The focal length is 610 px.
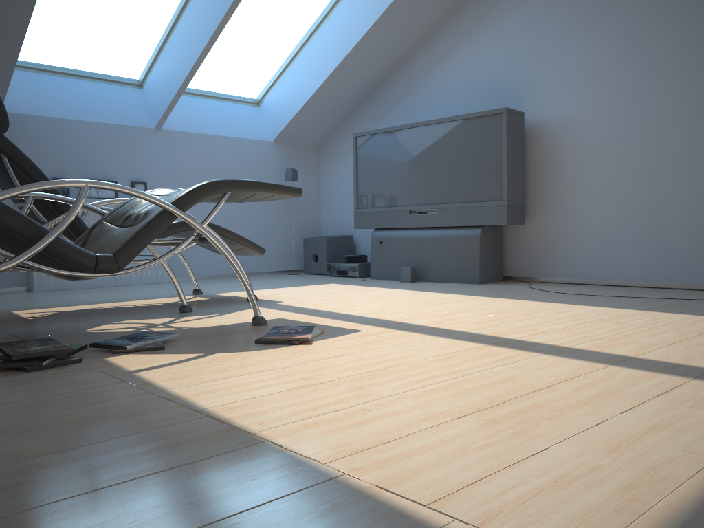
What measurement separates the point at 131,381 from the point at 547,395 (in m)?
1.20

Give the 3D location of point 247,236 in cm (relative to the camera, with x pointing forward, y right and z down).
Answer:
(667, -114, -30)

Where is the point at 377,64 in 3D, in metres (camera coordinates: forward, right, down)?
(6.21, 0.26, -2.03)

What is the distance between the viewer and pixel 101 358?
2.21 m

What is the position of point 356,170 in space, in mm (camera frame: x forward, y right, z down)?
(6066, 44, -927)

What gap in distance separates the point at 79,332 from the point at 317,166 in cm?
478

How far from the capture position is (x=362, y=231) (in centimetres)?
683

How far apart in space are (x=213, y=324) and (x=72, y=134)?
333 centimetres

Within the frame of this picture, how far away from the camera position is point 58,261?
2454 mm

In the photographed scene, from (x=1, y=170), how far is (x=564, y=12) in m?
4.27

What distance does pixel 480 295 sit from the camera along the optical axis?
423 cm

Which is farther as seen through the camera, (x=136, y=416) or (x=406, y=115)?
(x=406, y=115)

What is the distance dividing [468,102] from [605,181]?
155 cm

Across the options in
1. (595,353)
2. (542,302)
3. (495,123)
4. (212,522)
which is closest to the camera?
(212,522)

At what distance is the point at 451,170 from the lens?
5326mm

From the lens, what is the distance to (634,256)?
4.63 meters

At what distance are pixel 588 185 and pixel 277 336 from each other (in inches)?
133

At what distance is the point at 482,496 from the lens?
1.00 meters

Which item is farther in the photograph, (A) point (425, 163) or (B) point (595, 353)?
(A) point (425, 163)

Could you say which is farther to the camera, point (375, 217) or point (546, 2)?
point (375, 217)

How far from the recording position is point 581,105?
16.0 ft

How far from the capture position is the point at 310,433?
52.5 inches

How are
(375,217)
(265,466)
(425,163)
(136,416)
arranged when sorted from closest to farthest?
(265,466) < (136,416) < (425,163) < (375,217)
